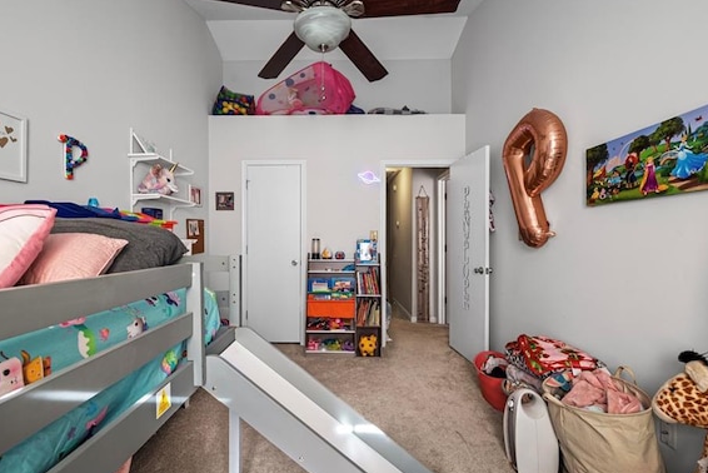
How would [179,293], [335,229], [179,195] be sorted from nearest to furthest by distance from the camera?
1. [179,293]
2. [179,195]
3. [335,229]

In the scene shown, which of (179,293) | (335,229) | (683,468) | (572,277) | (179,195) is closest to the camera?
(179,293)

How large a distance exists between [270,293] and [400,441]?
208cm

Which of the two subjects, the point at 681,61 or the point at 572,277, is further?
the point at 572,277

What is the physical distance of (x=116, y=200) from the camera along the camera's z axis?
6.71 feet

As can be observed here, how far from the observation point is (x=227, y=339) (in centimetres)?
132

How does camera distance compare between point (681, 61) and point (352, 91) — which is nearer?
point (681, 61)

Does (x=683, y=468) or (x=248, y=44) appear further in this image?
(x=248, y=44)

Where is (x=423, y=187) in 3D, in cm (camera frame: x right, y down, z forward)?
(97, -69, 470)

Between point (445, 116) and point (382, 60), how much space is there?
1063 millimetres

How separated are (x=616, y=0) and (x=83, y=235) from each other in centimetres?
246

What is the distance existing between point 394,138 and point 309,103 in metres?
0.97

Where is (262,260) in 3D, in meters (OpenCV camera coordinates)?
(-1.01, 0.27, 3.46)

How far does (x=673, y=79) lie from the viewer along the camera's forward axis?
56.2 inches

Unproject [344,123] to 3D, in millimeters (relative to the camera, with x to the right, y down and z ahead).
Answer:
(-112, -1199, 3498)

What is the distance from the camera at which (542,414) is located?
1.53m

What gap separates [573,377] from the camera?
1.59 meters

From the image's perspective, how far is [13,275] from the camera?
57 cm

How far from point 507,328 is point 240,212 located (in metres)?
2.76

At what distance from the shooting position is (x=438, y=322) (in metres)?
4.41

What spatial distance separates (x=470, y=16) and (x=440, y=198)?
1967 mm

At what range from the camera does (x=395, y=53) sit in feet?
12.3

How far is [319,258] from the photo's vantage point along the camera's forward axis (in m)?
3.41
